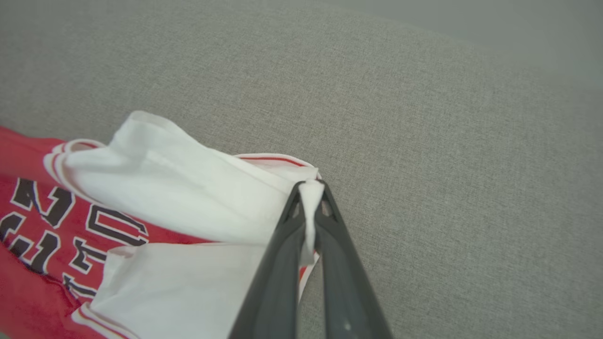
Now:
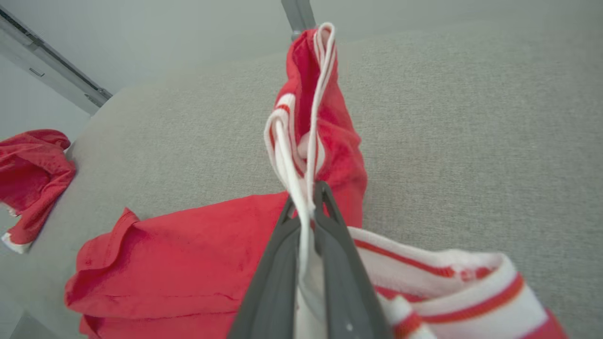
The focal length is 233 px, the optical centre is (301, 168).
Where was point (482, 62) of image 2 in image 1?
[441, 92]
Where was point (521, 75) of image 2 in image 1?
[468, 122]
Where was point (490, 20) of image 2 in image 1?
[469, 46]
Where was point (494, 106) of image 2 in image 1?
[431, 147]
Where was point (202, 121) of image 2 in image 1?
[116, 44]
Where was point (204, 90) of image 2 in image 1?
[132, 0]
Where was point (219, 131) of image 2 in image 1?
[133, 66]
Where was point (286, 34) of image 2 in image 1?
out of view
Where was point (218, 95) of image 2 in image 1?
[148, 15]
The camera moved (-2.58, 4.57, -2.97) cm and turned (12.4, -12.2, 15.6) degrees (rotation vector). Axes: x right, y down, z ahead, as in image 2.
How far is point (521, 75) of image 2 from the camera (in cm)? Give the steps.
Match in image 1: (468, 122)
Lens distortion: too large to triangulate
Estimated depth: about 23.0 cm
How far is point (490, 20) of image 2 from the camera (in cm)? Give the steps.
Match in image 1: (469, 46)
Lens distortion: too large to triangulate
Estimated depth: about 29.2 cm
